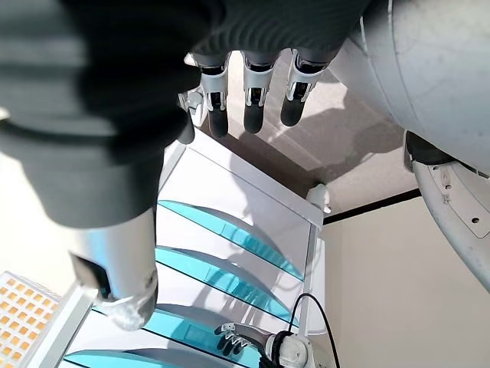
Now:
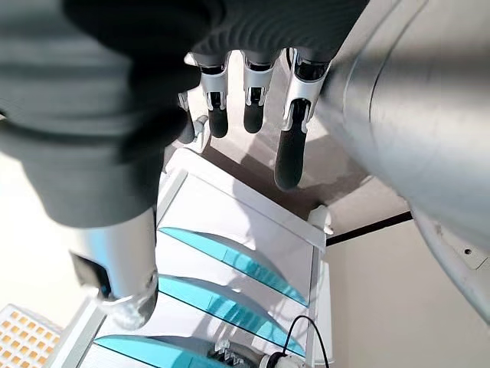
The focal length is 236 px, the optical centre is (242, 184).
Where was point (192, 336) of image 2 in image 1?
[192, 306]
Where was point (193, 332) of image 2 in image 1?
[193, 301]
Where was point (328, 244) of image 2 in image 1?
[325, 223]
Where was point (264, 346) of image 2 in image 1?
[261, 317]
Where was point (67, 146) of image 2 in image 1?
on the gripper
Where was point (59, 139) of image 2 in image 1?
on the gripper
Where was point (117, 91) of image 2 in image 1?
on the gripper
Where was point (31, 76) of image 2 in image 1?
on the gripper
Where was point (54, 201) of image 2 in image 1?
on the gripper
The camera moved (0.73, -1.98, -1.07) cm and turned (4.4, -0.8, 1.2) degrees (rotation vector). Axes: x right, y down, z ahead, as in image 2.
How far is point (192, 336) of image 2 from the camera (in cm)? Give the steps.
Match in image 1: (192, 306)
Lens distortion: small
Without the rotation = (192, 306) rotated by (-4.4, 0.8, -1.2) degrees = (196, 331)
Shift in y = 331 - 336 = -5 px, too small to triangulate
Depth ≈ 49.7 cm
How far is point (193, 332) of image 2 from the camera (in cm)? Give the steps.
Match in image 1: (193, 301)
Lens distortion: small
Without the rotation = (193, 301) rotated by (-4.4, 0.8, -1.2) degrees = (197, 325)
Shift in y = 325 - 332 = -7 px, too small to triangulate
Depth ≈ 50.1 cm
